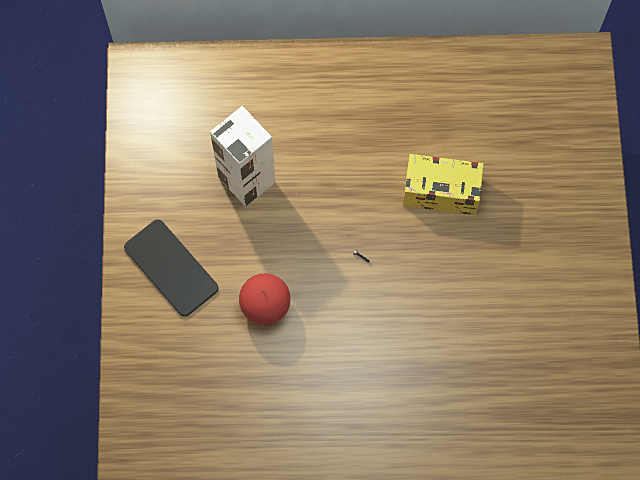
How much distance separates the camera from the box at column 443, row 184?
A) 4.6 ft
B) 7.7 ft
B) 7.7 ft
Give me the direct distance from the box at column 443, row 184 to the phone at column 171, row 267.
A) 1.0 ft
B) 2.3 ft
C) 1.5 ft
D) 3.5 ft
C) 1.5 ft
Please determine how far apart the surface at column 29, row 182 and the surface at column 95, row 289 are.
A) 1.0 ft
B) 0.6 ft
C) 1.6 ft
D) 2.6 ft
A) 1.0 ft
